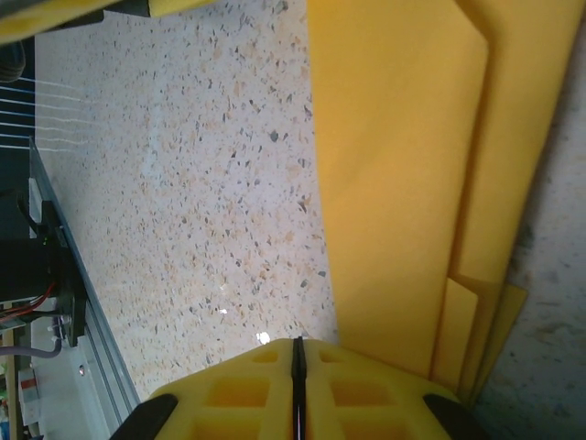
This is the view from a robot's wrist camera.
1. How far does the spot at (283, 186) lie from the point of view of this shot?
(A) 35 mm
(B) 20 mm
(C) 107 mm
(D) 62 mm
C
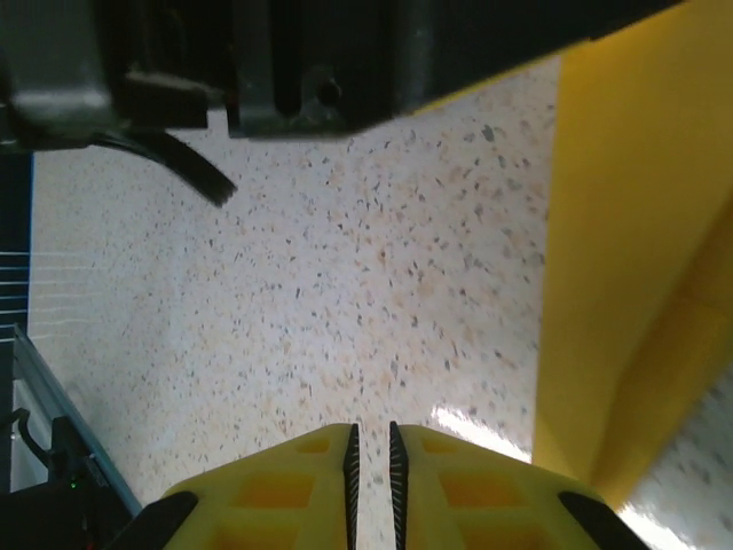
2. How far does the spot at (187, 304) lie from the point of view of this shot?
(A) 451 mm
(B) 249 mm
B
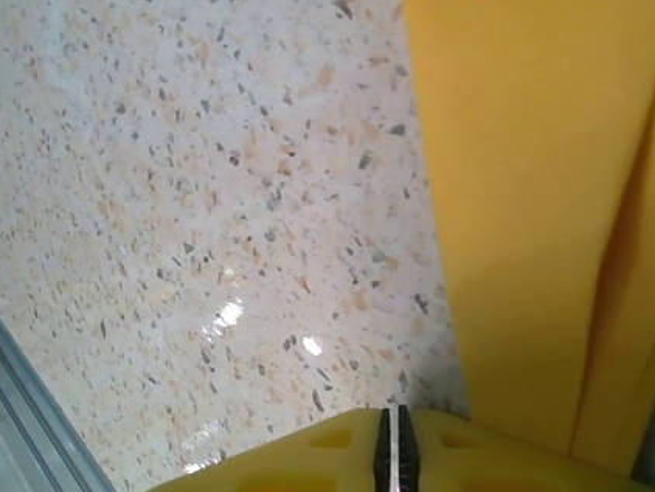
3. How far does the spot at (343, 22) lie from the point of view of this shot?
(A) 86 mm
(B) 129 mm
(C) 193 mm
A
